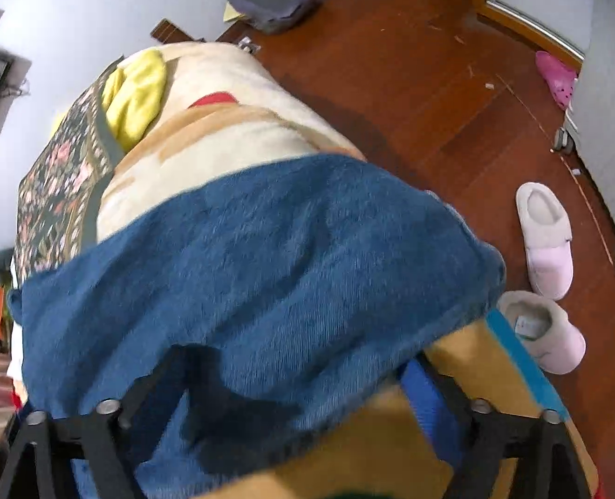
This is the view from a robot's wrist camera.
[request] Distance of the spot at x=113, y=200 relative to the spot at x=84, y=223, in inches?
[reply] 1.8
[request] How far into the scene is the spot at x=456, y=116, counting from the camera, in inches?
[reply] 24.8
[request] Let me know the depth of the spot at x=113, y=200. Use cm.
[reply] 16.5
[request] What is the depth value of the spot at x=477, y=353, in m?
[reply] 0.093
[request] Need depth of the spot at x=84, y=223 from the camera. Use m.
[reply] 0.175
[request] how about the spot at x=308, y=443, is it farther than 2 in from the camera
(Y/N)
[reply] Y
